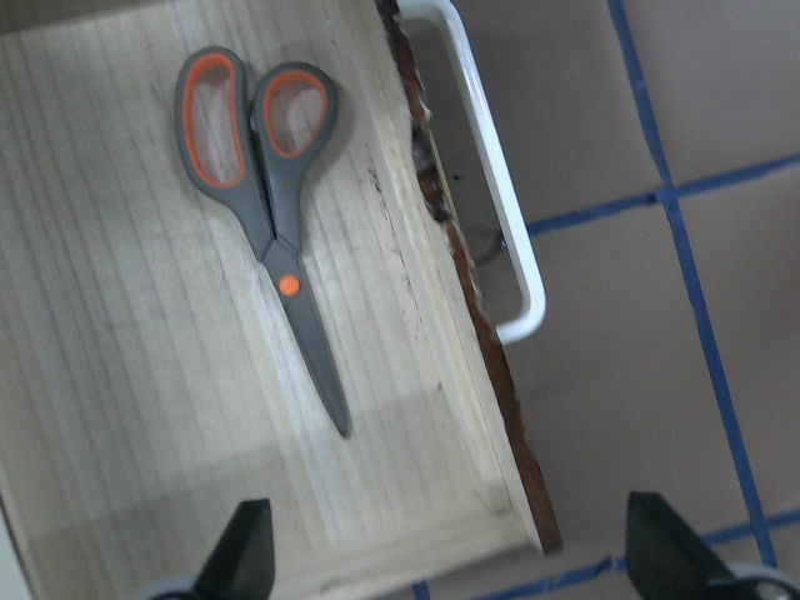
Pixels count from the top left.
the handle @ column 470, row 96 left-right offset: 1.9 centimeters right
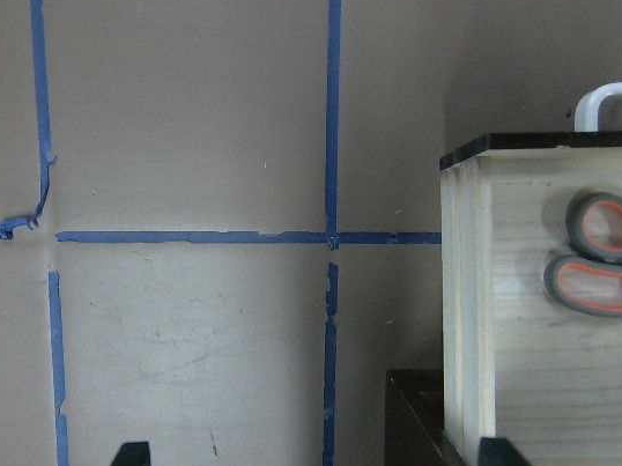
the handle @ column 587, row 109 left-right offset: 17.3 centimeters right
